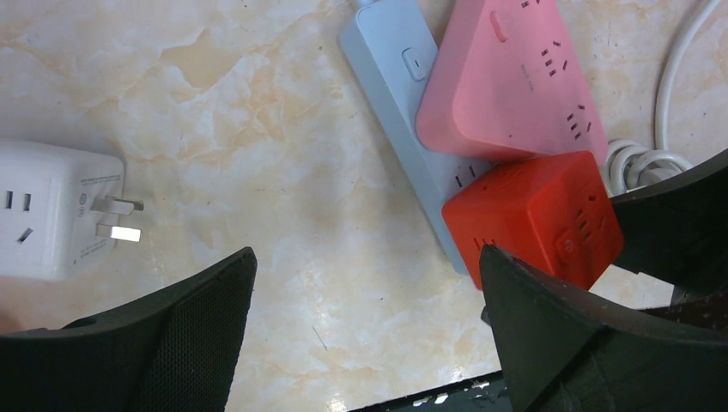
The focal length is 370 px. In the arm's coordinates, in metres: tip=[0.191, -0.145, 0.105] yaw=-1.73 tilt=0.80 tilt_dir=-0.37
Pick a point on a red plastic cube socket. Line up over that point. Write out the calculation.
Red plastic cube socket: pixel (534, 209)
Spot straight below the gripper: (338, 222)
Gap right in the picture: about 0.075 m
Gap up in the picture: about 0.017 m
Picture right, in the arm's axes = (cos(yaw), sin(yaw)) = (cos(-1.73), sin(-1.73)) = (-0.159, -0.987)
Picture up, in the arm's axes = (-sin(yaw), cos(yaw)) = (0.987, -0.159)
Move = gap right * picture right + gap up * picture up = 0.075 * (-0.159, -0.987) + 0.017 * (0.987, -0.159) = (0.005, -0.077) m
Goal = tip + move = (0.191, -0.145) + (0.005, -0.077) = (0.196, -0.222) m
Distance to move = sqrt(0.005^2 + (-0.077)^2) = 0.077 m
Lined up to begin with (within 0.02 m)? 0.077 >= 0.02, so no
